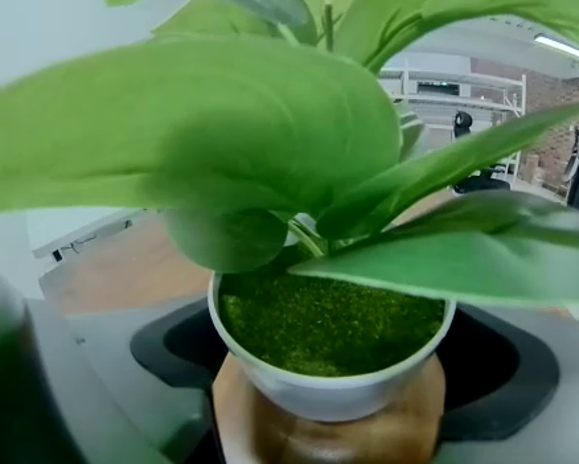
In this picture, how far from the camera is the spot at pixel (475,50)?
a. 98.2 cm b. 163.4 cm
b
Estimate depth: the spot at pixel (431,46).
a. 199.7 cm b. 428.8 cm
a
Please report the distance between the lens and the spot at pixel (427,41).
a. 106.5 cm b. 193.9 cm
b
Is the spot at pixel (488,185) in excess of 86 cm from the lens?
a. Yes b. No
a
